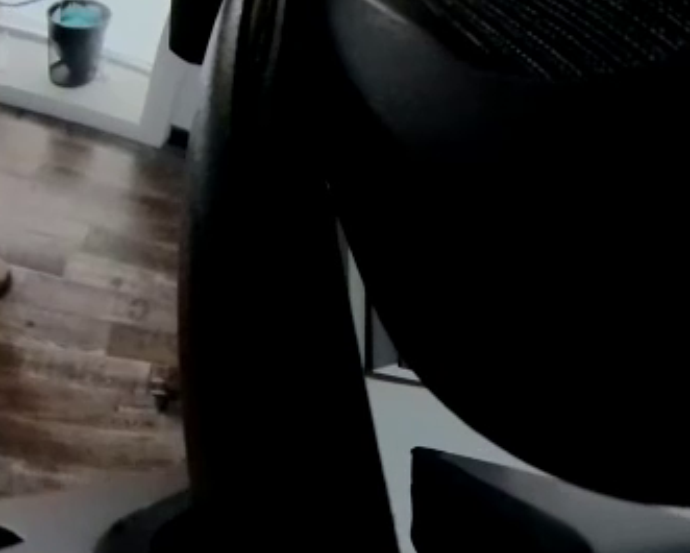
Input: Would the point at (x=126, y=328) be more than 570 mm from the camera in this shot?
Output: yes
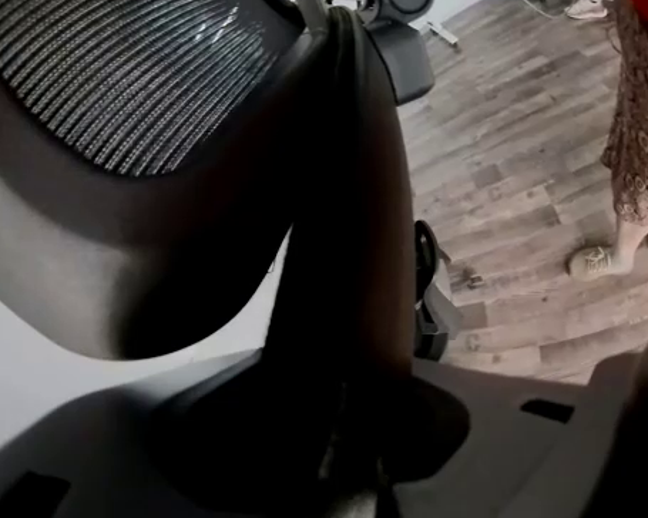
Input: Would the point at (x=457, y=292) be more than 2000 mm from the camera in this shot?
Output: no
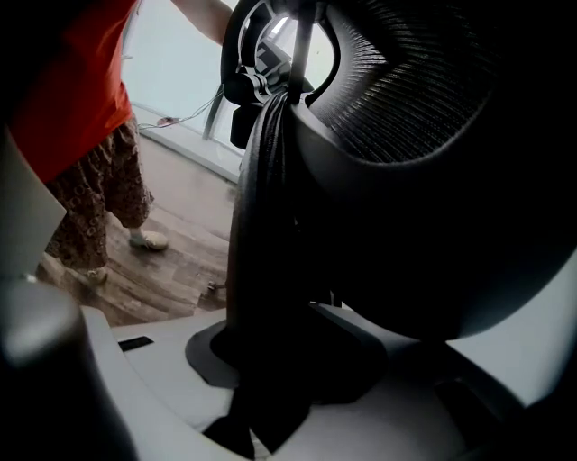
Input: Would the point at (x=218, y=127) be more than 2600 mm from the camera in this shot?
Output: no
